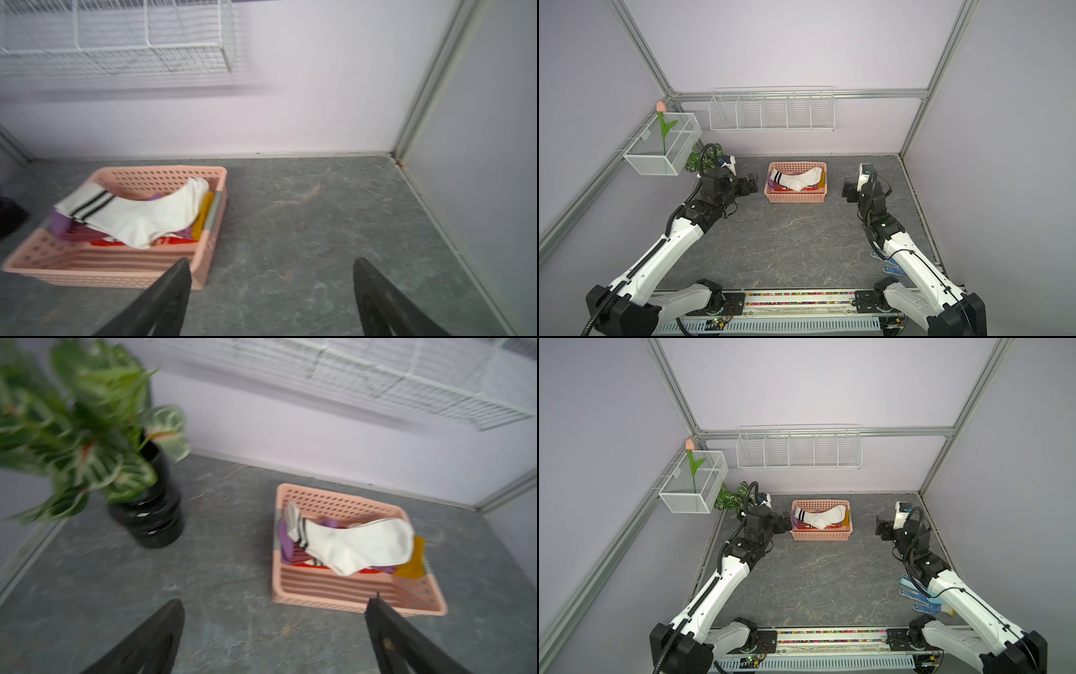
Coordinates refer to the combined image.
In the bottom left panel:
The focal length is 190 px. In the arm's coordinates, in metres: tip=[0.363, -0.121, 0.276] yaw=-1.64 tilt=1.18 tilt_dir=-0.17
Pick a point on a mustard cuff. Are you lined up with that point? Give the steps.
Mustard cuff: at (412, 562)
Where the gripper would land, going straight down: (231, 652)
Error right in the picture ≈ 0.321 m
Error up in the picture ≈ 0.129 m
Picture right, in the arm's axes = (cos(yaw), sin(yaw)) = (cos(-1.64), sin(-1.64)) = (-0.069, -0.998)
Picture up, in the arm's axes = (-sin(yaw), cos(yaw)) = (0.998, -0.069)
Move = error right × picture right + error up × picture up = 0.321 × (-0.069, -0.998) + 0.129 × (0.998, -0.069) = (0.107, -0.329) m
Goal = tip + move = (0.363, -0.121) + (0.107, -0.329) = (0.470, -0.450) m
Length of the move = √(0.107² + (-0.329)²) = 0.346 m
Lined up (within 0.02 m)? 0.346 ≥ 0.02, so no
